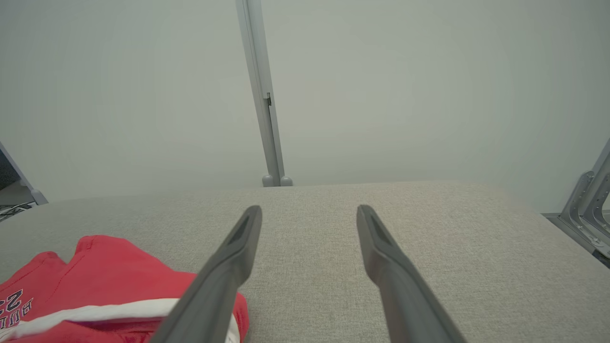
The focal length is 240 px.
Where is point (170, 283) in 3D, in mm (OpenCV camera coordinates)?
(-127, 88, 221)

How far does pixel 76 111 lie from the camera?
0.726 metres

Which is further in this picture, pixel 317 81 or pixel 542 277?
pixel 317 81

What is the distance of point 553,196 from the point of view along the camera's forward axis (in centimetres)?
73.8

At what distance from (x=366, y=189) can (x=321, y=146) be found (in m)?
0.319

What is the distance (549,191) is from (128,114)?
137.1cm

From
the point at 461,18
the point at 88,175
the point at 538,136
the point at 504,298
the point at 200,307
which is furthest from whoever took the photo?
the point at 88,175

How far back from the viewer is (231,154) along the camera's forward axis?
0.771 meters

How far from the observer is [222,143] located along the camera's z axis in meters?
0.755

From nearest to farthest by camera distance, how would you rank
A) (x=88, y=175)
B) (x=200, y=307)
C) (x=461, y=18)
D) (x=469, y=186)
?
(x=200, y=307)
(x=469, y=186)
(x=461, y=18)
(x=88, y=175)

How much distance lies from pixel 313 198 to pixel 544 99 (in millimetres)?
703

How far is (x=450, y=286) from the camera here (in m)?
0.243

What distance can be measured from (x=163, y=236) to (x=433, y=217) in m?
0.403

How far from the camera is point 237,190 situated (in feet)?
1.577

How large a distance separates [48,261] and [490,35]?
0.953m

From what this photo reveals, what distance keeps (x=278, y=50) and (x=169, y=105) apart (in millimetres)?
368

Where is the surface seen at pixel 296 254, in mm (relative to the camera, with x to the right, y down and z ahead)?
(-10, 80, 294)

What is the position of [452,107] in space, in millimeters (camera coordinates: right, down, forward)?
(405, -229, 630)

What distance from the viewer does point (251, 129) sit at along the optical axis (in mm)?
724

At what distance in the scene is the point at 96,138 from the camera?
77.1 centimetres

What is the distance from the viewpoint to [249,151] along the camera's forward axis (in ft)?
2.507

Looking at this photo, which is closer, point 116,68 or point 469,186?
point 469,186

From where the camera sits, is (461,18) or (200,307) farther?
(461,18)
